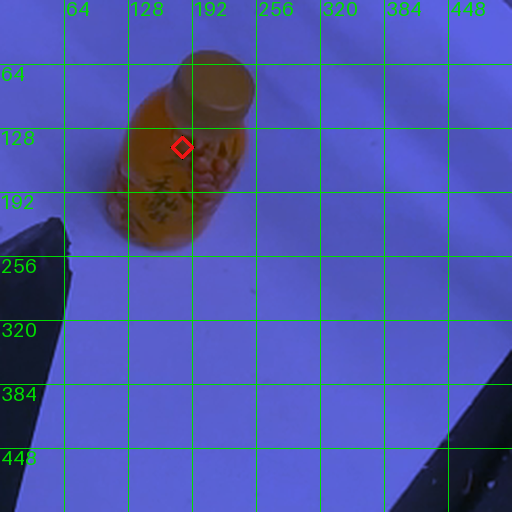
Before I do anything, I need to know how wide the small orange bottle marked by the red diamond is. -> Maybe 6.2 centimetres.
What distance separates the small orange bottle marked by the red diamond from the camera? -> Looks like 40.3 centimetres.
